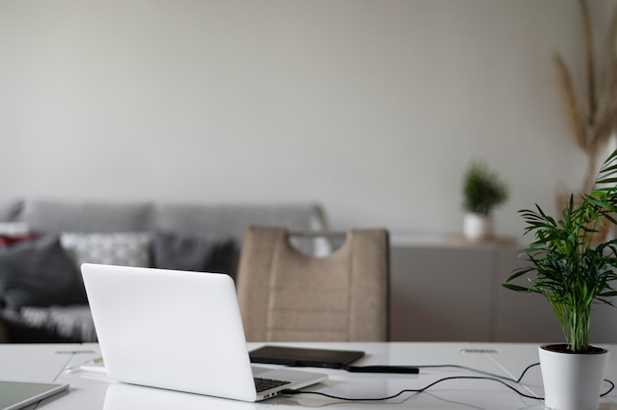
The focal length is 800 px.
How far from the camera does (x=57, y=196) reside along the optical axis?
414 centimetres

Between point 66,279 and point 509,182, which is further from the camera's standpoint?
point 509,182

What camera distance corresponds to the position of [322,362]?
1548 millimetres

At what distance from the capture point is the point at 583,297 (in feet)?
4.03

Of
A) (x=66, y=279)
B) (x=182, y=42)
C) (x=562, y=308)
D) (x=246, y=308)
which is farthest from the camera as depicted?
(x=182, y=42)

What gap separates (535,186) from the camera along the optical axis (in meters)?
4.28

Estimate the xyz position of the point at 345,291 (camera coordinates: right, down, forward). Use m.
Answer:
(0.10, 0.23, 2.12)

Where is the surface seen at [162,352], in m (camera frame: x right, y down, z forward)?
(-0.24, 0.24, 1.32)

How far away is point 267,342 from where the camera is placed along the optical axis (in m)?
1.98

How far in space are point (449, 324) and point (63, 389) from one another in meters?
2.68

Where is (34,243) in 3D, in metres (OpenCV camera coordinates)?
(-1.22, 0.17, 3.56)

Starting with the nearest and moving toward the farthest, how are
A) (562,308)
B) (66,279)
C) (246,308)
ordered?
(562,308) < (246,308) < (66,279)

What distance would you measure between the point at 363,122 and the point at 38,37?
1729mm

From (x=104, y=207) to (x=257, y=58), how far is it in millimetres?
1095

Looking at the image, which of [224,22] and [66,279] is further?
[224,22]

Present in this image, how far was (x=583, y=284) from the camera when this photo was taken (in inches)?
48.3

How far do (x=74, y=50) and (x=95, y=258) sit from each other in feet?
3.87

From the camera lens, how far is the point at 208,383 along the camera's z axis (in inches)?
50.6

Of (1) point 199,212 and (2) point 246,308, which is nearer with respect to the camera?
(2) point 246,308

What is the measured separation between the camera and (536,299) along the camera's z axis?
377 centimetres

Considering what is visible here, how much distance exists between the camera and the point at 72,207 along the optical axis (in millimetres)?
3926

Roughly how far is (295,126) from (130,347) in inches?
115

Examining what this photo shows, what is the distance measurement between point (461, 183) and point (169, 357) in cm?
313
